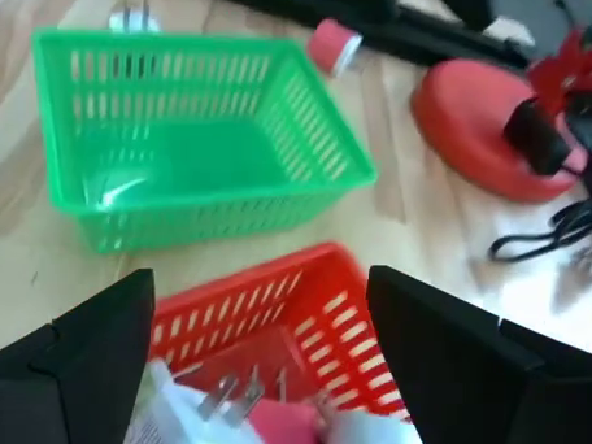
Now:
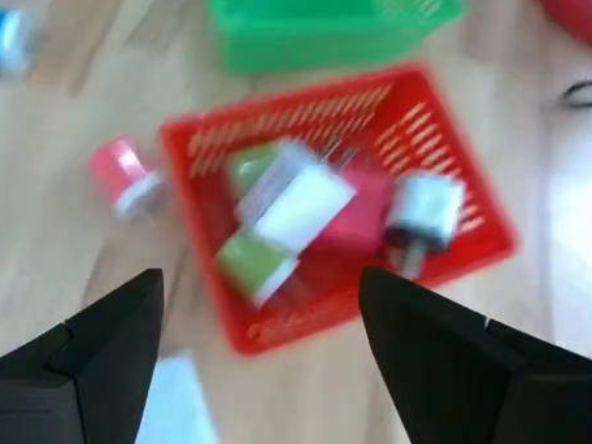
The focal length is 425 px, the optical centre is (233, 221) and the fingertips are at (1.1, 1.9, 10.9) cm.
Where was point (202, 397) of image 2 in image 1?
out of view
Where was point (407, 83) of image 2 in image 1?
[322, 267]
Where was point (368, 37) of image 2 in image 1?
[268, 209]
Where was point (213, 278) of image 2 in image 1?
out of view
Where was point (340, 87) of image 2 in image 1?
[238, 282]
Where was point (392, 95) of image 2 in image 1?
[306, 281]
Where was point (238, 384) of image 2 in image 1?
out of view
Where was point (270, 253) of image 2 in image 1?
out of view
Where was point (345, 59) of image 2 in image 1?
[247, 231]
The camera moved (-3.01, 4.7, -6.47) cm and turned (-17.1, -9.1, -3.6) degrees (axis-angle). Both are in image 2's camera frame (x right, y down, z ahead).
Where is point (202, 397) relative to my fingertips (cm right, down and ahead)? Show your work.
Same point in image 1: out of view, so can't triangulate
Estimated depth ~ 21.7 cm
Right of the camera = (x - centre x) * depth / focal length = (202 - 233) * 21.7 / 425 = -1.6 cm
Down from the camera = (y - centre y) * depth / focal length = (397 - 221) * 21.7 / 425 = 9.0 cm
Offset = (right, down, depth) - fingertips = (-1.6, 9.0, 21.7) - (1.1, 1.9, 10.9) = (-2.7, 7.1, 10.8) cm
Would closing now pinch that exact spot? no
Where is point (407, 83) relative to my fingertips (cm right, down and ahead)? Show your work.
Same point in image 1: (322, 267)
Lens distortion: small
Corrected for the turn = (322, 267) rotated by (17.1, 9.1, 3.6) degrees = (398, 146)
Disparity in y = 146 - 83 = 63 px
Pixels from centre = 146 - 221 = -75 px
Depth = (focal length * move down - pixels from centre * move ahead) / disparity = (425 * 4.7 - (-75) * (-6.47)) / 63 = (1997.5 - 485.25) / 63 = 1512.25 / 63 = 24.0 cm
Right of the camera = (x - centre x) * depth / focal length = (407 - 233) * 24.0 / 425 = 9.8 cm
Down from the camera = (y - centre y) * depth / focal length = (83 - 221) * 24.0 / 425 = -7.8 cm
Offset = (right, down, depth) - fingertips = (9.8, -7.8, 24.0) - (1.1, 1.9, 10.9) = (8.7, -9.7, 13.1) cm
Would closing now pinch that exact spot? no
